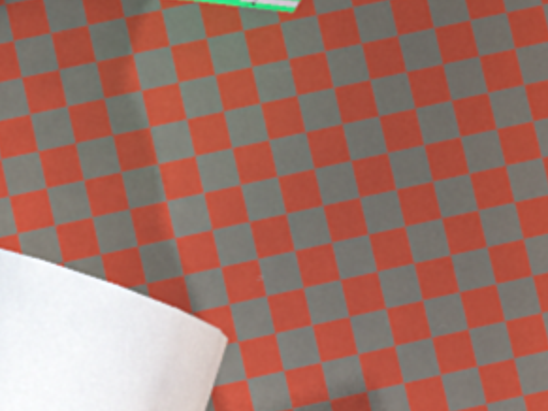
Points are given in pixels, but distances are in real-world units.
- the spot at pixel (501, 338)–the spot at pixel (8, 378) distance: 266 mm
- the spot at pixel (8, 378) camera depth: 617 mm
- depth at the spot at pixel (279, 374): 810 mm
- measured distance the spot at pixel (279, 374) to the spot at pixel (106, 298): 197 mm
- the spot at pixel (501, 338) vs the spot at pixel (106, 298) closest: the spot at pixel (106, 298)
